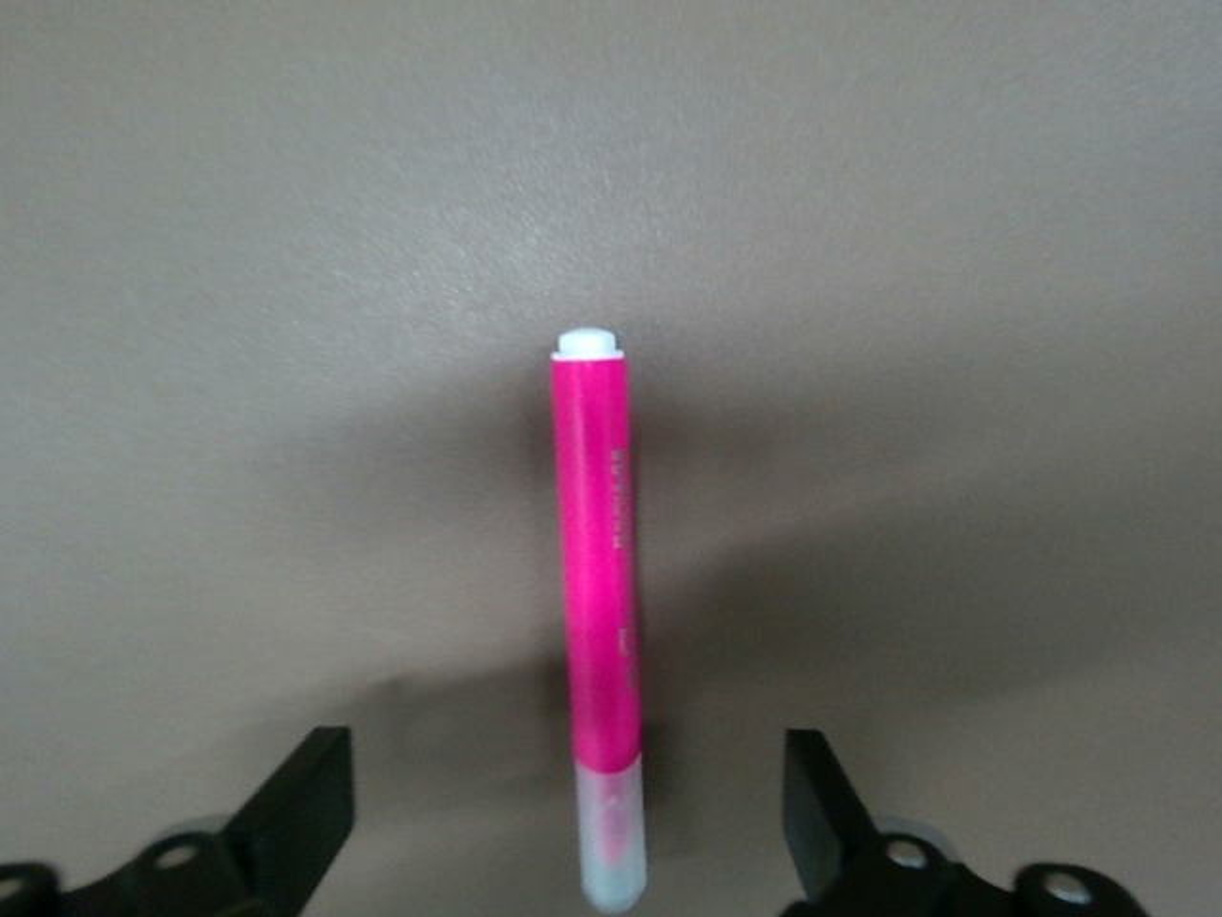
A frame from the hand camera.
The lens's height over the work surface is 16.2 centimetres.
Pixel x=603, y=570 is 1.6 centimetres above the work surface.
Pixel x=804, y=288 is 0.0 centimetres above the work surface.
